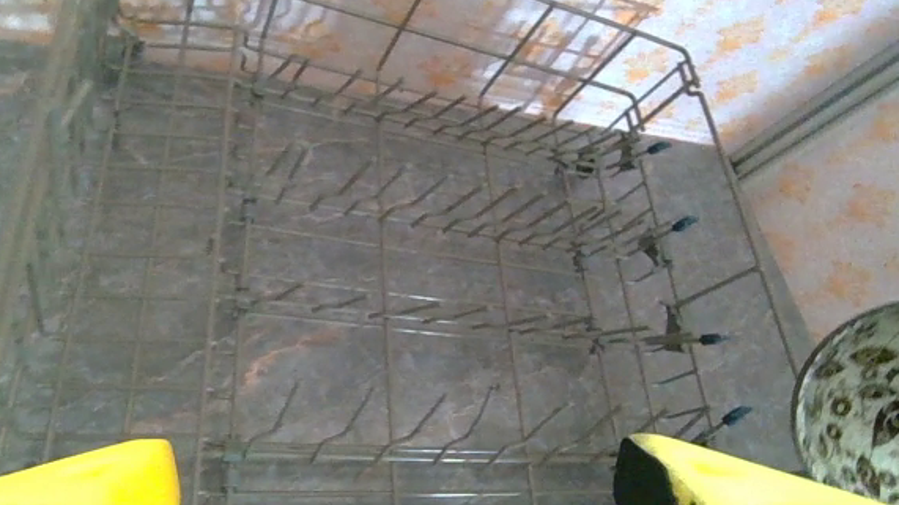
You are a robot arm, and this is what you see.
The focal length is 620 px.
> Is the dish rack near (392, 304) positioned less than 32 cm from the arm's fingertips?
No.
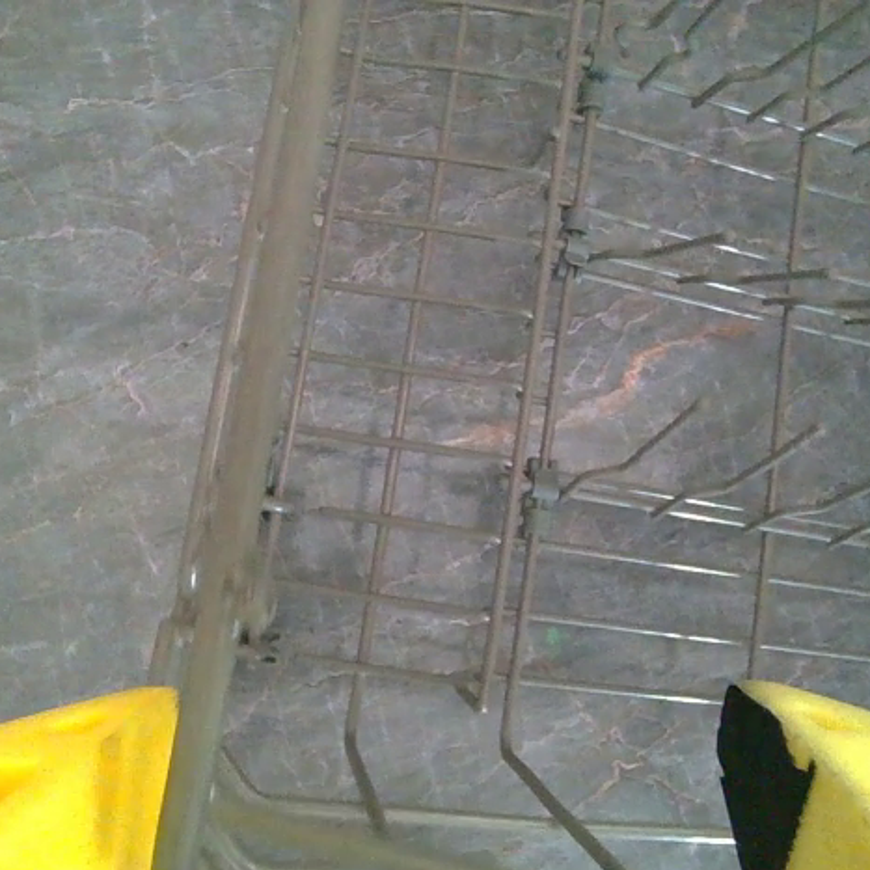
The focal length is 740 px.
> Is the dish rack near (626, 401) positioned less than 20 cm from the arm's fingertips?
No.
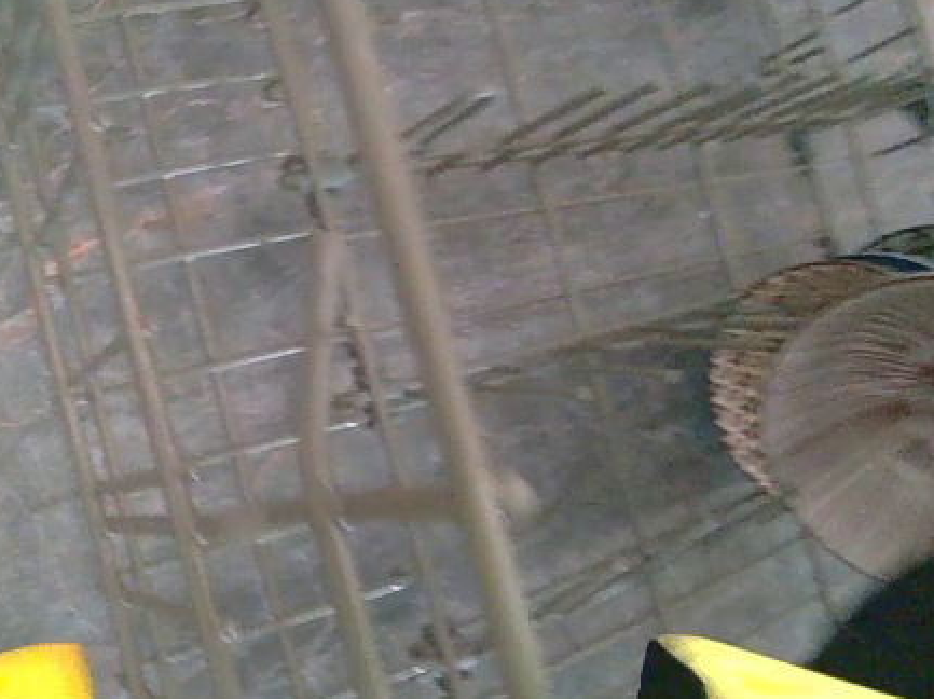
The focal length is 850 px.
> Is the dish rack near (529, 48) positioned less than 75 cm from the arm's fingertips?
Yes.
